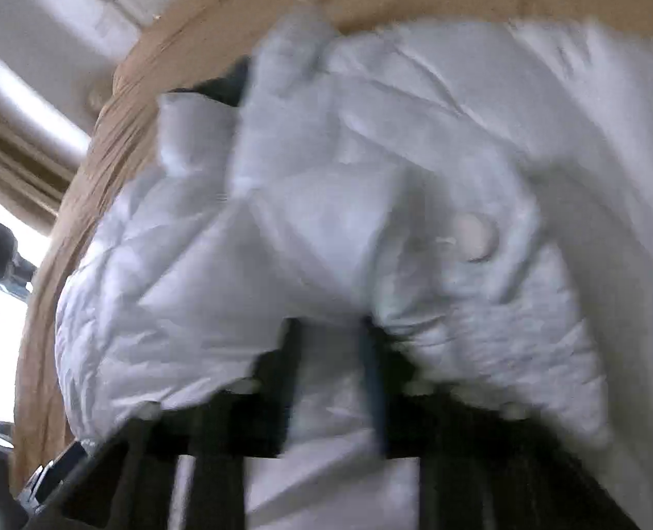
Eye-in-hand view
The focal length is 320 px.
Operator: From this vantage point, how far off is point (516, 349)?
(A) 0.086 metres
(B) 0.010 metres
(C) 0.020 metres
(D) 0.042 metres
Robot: (A) 0.086 metres
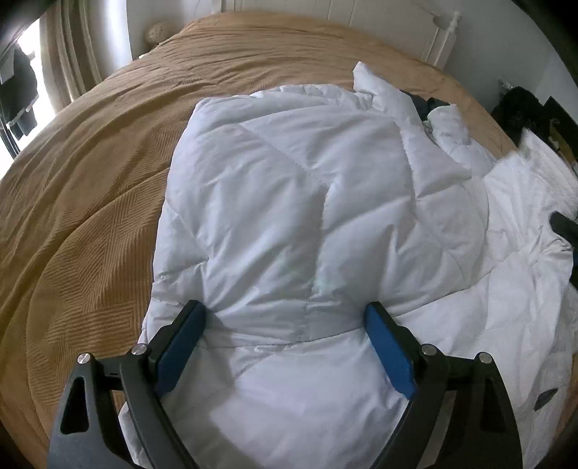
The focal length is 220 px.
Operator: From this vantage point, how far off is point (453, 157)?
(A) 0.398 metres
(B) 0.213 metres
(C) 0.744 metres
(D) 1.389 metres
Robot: (B) 0.213 metres
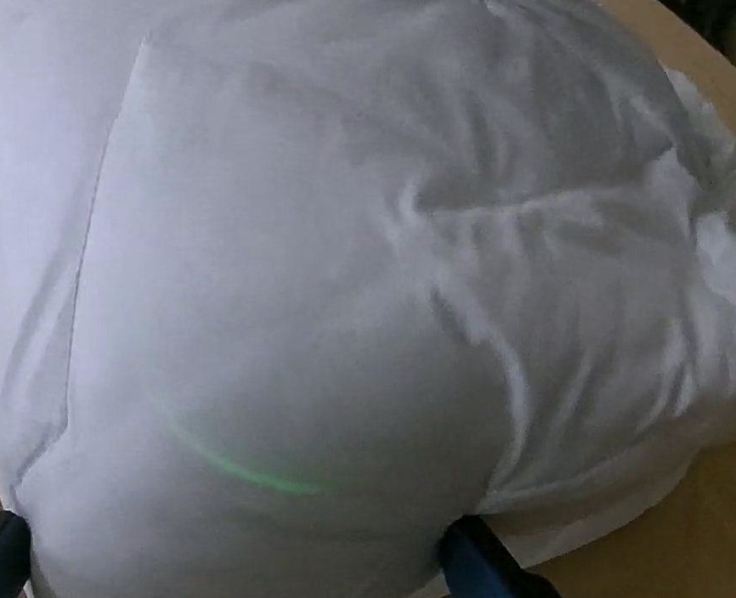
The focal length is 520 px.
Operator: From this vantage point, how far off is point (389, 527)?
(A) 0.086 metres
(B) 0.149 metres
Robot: (A) 0.086 metres
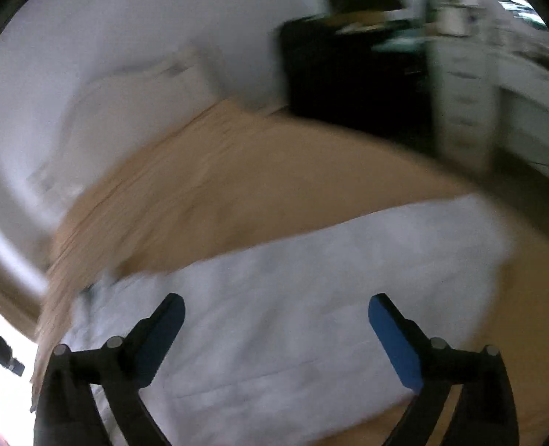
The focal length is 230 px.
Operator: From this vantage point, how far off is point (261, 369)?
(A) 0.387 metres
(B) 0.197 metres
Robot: (B) 0.197 metres
